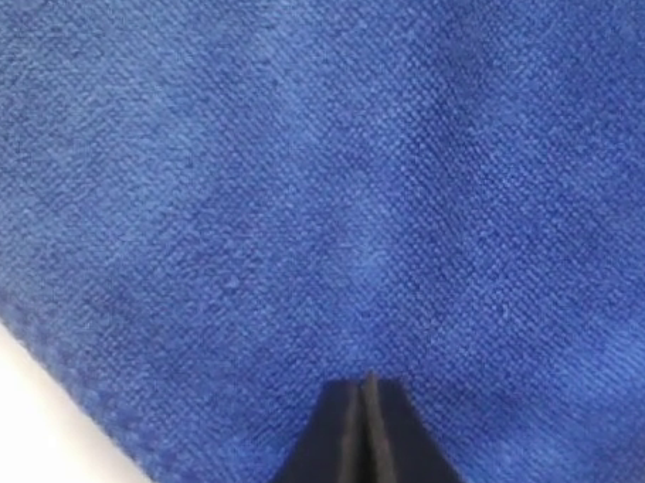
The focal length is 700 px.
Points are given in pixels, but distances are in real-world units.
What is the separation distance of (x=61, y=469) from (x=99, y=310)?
0.095 ft

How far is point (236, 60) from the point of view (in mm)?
130

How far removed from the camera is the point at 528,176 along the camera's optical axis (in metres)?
0.127

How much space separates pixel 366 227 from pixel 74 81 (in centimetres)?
5.9

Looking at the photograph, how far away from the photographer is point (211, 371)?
12.2 cm

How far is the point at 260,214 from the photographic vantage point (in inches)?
4.97

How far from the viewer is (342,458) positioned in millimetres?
89

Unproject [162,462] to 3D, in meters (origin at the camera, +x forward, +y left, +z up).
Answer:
(0.119, 0.027, -0.037)

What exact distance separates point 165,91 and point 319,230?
0.038 meters

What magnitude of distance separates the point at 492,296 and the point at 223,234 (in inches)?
1.95

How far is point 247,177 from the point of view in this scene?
0.417ft

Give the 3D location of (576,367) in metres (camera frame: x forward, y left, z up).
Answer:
(0.122, -0.045, -0.022)

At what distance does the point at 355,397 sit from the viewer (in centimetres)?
10.7

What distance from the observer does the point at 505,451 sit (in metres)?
0.120

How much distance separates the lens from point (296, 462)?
8.9cm

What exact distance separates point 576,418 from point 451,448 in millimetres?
23

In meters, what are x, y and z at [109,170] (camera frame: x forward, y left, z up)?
(0.127, 0.038, 0.013)
